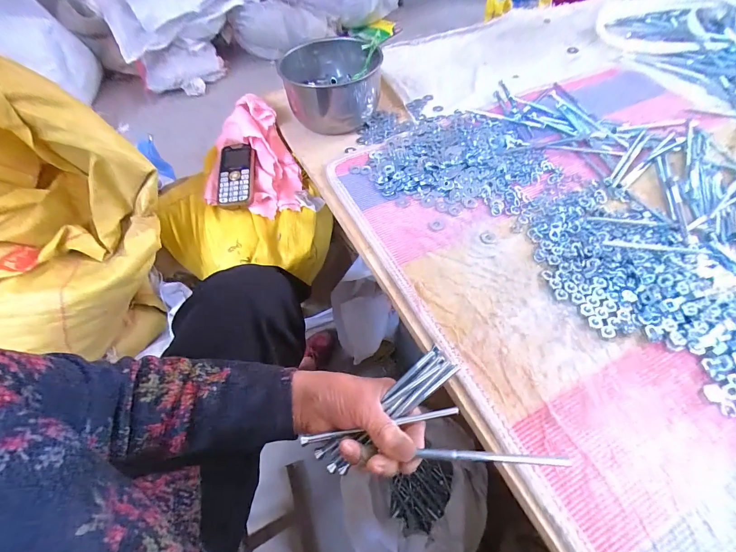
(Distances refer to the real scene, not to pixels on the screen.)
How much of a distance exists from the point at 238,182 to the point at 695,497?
63.9cm

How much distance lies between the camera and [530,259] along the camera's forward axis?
0.407 m

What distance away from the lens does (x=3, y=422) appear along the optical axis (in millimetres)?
199

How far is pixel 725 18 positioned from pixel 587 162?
2.115ft

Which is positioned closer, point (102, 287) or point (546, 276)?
point (546, 276)

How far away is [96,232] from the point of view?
48.1 centimetres

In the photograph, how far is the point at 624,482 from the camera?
272mm

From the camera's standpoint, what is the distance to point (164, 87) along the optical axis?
141.6 cm

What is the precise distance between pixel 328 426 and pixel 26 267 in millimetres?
459

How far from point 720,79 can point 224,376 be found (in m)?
1.001

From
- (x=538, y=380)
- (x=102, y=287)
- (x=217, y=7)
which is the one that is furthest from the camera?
(x=217, y=7)

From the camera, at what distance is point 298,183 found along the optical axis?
1.908ft

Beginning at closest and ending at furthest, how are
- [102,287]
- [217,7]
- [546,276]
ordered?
[546,276], [102,287], [217,7]

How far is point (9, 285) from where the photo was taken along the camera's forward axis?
0.414 meters

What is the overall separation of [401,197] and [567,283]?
235 millimetres

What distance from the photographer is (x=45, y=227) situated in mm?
465

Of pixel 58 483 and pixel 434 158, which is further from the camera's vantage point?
pixel 434 158

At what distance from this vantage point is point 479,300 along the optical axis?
373 mm

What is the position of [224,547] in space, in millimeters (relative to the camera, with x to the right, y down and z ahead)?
(-171, 324, 394)

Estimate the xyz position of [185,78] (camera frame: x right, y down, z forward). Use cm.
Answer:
(-77.6, -84.3, 140.9)

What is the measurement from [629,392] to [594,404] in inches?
1.50

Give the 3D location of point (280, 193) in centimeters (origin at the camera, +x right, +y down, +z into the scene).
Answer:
(-14.8, -13.9, 55.8)

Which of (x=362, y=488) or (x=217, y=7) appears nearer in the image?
(x=362, y=488)
